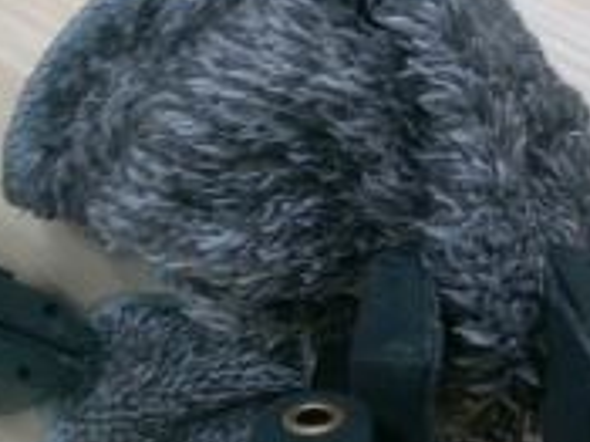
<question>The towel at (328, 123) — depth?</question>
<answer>Roughly 10.1 cm.</answer>
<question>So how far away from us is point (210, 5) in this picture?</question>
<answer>Roughly 13.4 cm.</answer>
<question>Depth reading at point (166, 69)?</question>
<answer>Roughly 13.0 cm.</answer>
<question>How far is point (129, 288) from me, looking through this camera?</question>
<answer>Roughly 18.6 cm.</answer>
